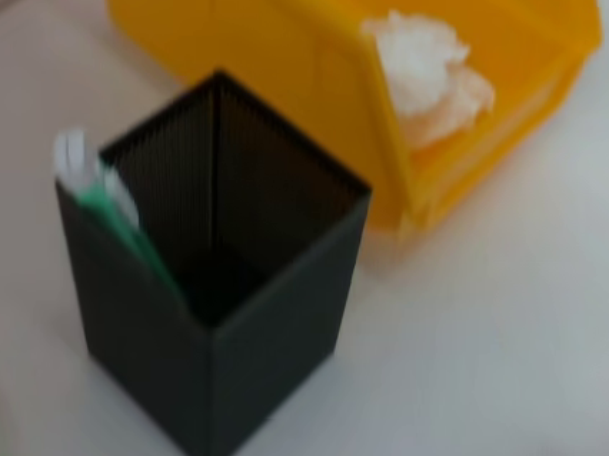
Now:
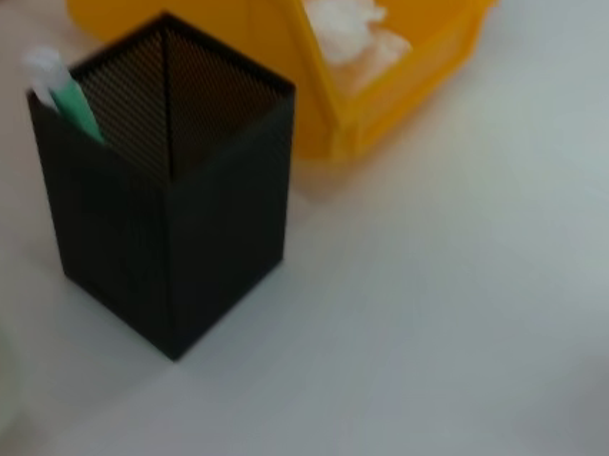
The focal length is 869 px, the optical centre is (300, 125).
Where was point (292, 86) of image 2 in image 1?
[368, 188]
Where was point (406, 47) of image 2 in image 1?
[489, 94]
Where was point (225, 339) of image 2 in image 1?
[264, 447]
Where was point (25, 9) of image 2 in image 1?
[60, 3]
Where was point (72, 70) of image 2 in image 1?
[104, 152]
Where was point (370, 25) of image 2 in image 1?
[450, 66]
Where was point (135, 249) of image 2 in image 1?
[168, 368]
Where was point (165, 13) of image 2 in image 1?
[220, 72]
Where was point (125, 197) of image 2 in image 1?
[160, 322]
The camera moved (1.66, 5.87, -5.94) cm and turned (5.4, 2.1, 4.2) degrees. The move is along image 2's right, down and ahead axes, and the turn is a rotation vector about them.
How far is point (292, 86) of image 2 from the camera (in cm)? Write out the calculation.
Same point in image 1: (368, 188)
Lens distortion: small
With the camera's turn undone = (368, 188) rotated by (-5.4, -2.1, -4.2) degrees = (344, 267)
Disparity in y = 267 - 86 = 181 px
Pixels from centre = 267 - 125 = 142 px
Depth = (focal length * move down - pixels from centre * move ahead) / disparity = (869 * 5.87 - 142 * (-5.94)) / 181 = (5101.03 - (-843.48)) / 181 = 5944.51 / 181 = 32.8 cm
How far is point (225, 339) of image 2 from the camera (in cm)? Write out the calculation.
Same point in image 1: (264, 447)
Lens distortion: small
With the camera's turn undone = (264, 447) rotated by (-5.4, -2.1, -4.2) degrees = (258, 547)
Disparity in y = 547 - 339 = 208 px
Pixels from centre = 547 - 125 = 422 px
Depth = (focal length * move down - pixels from centre * move ahead) / disparity = (869 * 5.87 - 422 * (-5.94)) / 208 = (5101.03 - (-2506.68)) / 208 = 7607.71 / 208 = 36.6 cm
